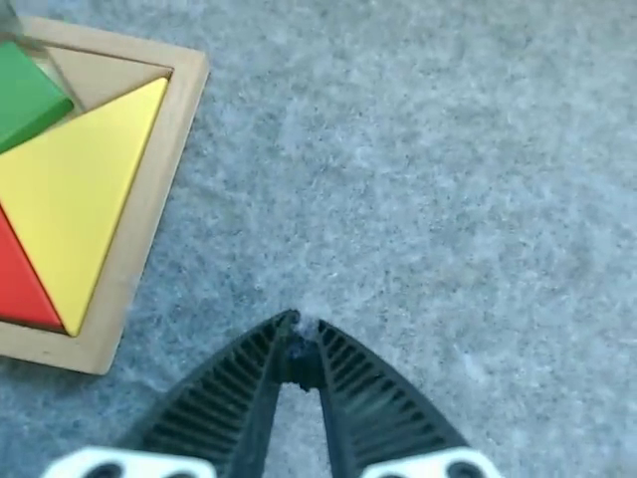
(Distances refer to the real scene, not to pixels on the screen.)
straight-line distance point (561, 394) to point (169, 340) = 13.3 centimetres
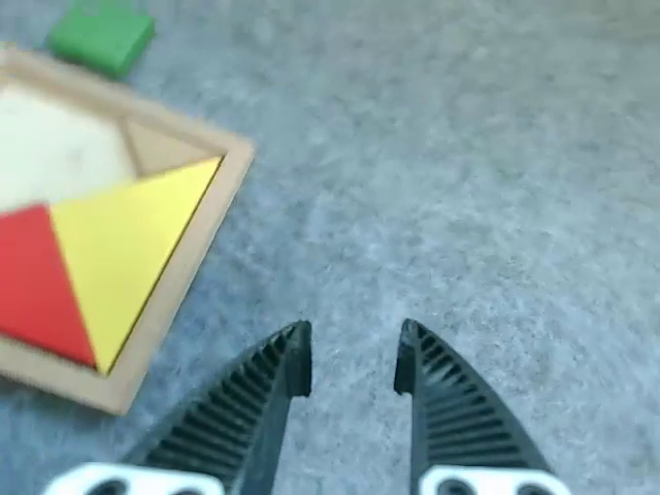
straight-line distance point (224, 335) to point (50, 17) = 18.1 centimetres
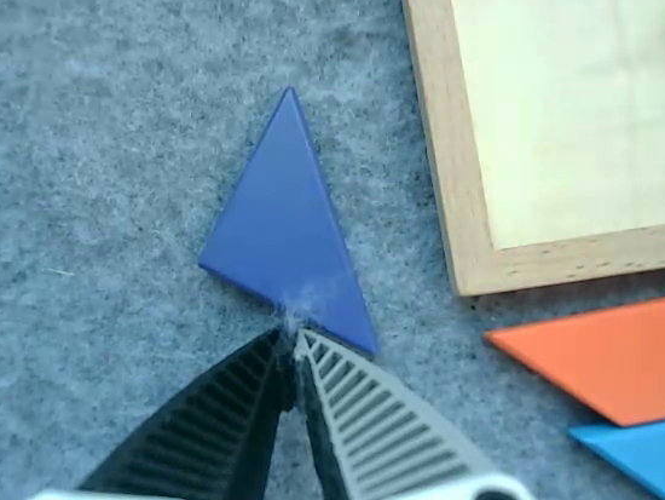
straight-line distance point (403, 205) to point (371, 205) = 0.7 centimetres
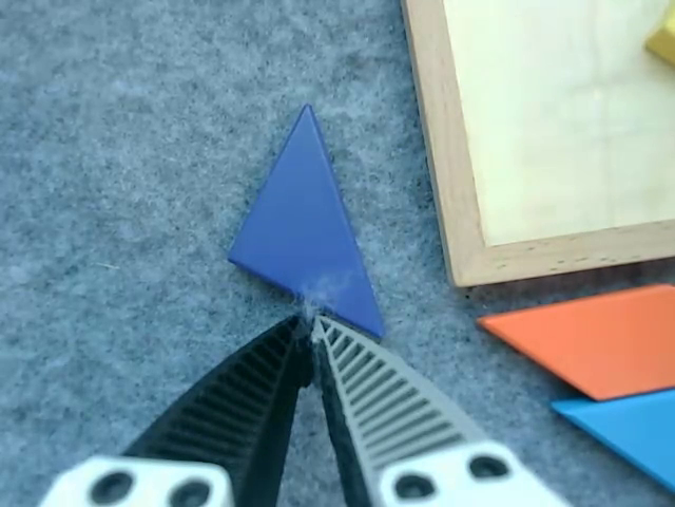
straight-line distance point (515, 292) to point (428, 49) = 6.8 centimetres
